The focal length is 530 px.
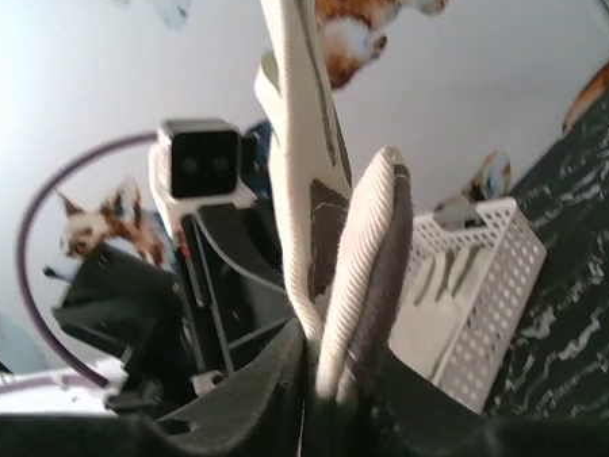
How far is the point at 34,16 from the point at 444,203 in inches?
23.61

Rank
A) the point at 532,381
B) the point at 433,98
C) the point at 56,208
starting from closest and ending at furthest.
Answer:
the point at 532,381
the point at 56,208
the point at 433,98

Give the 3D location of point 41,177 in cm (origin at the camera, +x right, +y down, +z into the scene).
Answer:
(-33.6, -6.4, 70.2)

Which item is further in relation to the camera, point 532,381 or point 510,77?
point 510,77

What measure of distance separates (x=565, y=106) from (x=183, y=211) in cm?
72.5

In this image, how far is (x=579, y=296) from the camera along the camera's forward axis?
542mm

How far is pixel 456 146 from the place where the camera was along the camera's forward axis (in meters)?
0.803

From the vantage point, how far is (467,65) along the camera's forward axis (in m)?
0.769

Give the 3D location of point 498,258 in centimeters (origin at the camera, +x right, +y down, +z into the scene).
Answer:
(21.4, 3.4, 57.2)

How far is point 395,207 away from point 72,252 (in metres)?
0.726

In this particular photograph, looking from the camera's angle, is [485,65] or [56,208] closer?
[56,208]

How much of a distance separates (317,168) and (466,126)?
2.373 feet

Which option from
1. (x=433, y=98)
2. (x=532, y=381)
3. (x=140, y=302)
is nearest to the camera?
(x=140, y=302)

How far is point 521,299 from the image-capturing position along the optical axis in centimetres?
58.7

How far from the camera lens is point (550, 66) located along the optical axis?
79.5 centimetres

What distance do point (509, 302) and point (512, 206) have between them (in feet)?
0.360

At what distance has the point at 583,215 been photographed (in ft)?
2.026

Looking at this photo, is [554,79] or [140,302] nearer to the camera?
[140,302]

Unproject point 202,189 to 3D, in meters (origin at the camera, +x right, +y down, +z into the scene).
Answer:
(-0.059, -0.022, 0.313)

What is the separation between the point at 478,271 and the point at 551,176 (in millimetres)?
187

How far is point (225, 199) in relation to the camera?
12.61 inches

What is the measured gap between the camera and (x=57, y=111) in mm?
681

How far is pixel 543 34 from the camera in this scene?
77.7 centimetres
